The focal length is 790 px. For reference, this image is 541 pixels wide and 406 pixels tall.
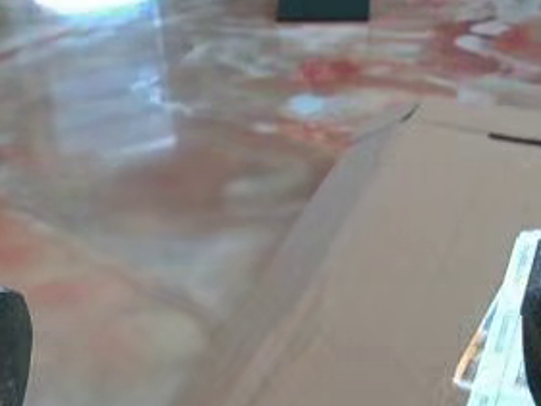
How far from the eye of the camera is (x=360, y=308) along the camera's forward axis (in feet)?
0.790

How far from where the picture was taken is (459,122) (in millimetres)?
319

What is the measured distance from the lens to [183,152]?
39.0 cm

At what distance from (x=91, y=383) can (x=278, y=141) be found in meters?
0.185

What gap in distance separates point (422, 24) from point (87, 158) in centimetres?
27.3

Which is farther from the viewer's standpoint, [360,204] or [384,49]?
[384,49]

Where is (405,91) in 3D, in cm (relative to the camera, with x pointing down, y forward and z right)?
(-6.2, 45.0, 7.5)

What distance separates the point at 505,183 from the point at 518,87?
0.186 meters

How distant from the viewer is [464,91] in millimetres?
447

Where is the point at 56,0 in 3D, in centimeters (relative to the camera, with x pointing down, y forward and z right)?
(-17.0, 65.8, -18.0)

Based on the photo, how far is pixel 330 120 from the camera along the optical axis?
0.419 m

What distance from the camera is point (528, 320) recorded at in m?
0.104

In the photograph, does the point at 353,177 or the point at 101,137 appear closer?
the point at 353,177

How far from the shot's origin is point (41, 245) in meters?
0.320

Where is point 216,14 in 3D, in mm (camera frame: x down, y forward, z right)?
(-141, 596, -41)

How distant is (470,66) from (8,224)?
288mm

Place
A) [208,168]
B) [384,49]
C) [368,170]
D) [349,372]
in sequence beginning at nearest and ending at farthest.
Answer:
[349,372] < [368,170] < [208,168] < [384,49]

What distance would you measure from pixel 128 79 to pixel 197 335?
25.7 cm

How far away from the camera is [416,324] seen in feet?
0.759

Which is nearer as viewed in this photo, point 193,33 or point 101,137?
point 101,137

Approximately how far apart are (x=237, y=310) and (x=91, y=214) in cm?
10.1

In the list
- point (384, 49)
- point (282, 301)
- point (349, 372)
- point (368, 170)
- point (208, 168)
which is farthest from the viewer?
point (384, 49)

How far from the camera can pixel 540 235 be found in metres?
0.257
